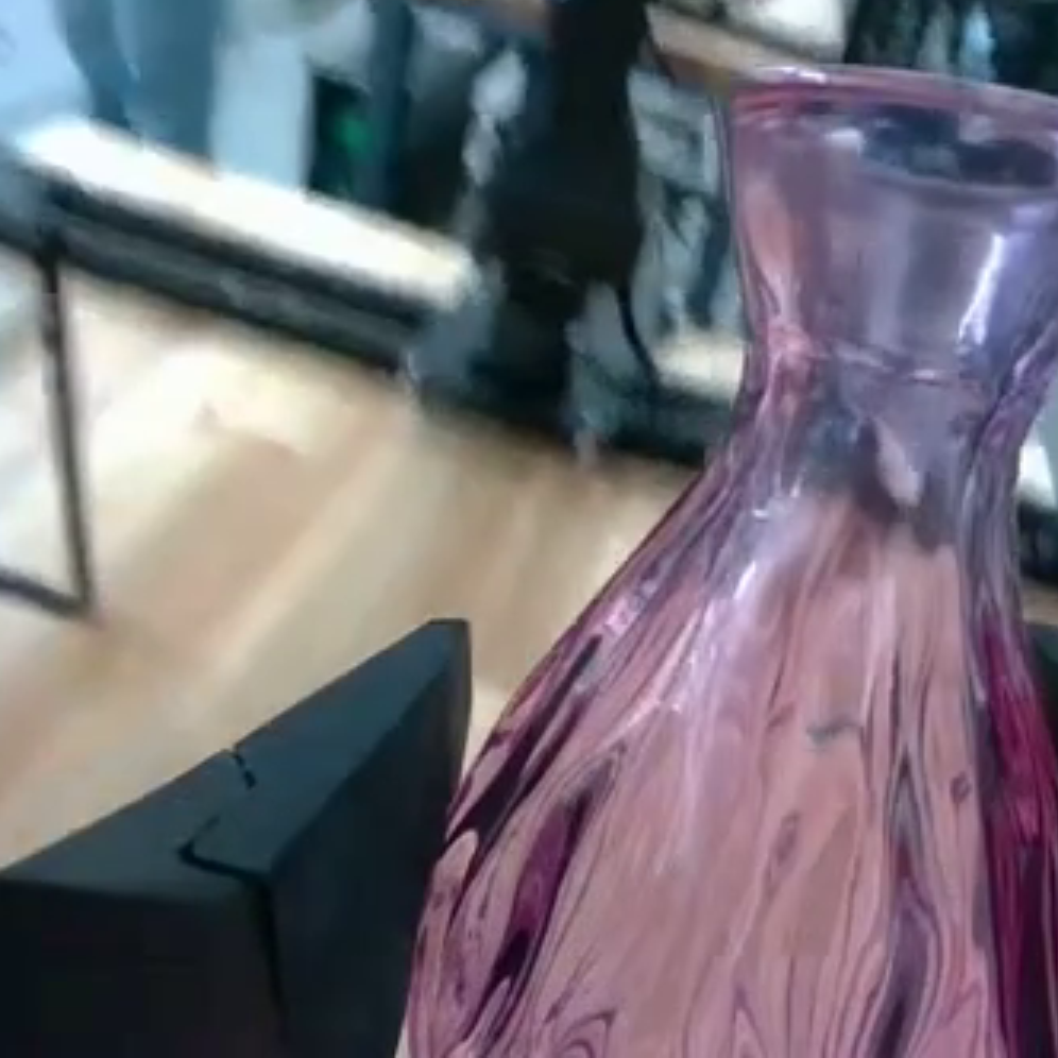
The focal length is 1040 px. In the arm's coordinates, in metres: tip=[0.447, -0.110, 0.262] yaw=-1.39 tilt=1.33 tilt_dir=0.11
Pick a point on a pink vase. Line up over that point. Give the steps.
Pink vase: pixel (814, 645)
Going straight down, the gripper lands at: (755, 673)
Offset right in the picture ≈ -0.002 m
Offset up in the picture ≈ -0.014 m (measured parallel to the ground, though from here the point appears above the landing spot)
Picture right, in the arm's axes = (cos(yaw), sin(yaw)) = (cos(-1.39), sin(-1.39)) = (0.180, -0.984)
Picture up, in the arm's axes = (-sin(yaw), cos(yaw)) = (0.984, 0.180)
Move = offset right × picture right + offset up × picture up = -0.002 × (0.180, -0.984) + (-0.014) × (0.984, 0.180) = (-0.014, -0.001) m
Goal = tip + move = (0.447, -0.110) + (-0.014, -0.001) = (0.433, -0.111) m
Distance to move = √((-0.014)² + (-0.001)²) = 0.014 m
Lined up before moving (within 0.02 m)? 0.014 < 0.02, so yes
